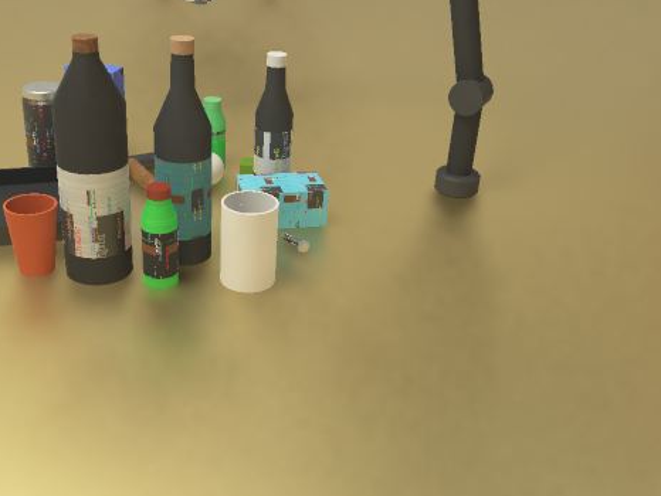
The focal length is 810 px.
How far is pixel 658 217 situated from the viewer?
1.360 metres

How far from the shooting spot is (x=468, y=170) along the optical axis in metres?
1.365

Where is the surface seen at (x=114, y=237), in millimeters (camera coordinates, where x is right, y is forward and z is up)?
(-274, 1017, 13)

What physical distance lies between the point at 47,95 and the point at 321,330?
61.7cm

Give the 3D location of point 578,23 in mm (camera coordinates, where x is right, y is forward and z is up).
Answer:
(816, 2731, 743)

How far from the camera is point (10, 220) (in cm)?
100.0

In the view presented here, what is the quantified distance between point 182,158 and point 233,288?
7.10 inches

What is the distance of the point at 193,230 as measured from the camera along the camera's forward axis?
107.8cm

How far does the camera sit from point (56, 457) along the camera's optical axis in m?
0.757

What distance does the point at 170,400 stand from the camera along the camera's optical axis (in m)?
0.845

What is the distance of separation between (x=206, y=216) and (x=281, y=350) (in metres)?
0.244

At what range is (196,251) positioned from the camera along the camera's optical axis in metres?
1.095

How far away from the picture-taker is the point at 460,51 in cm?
128.1
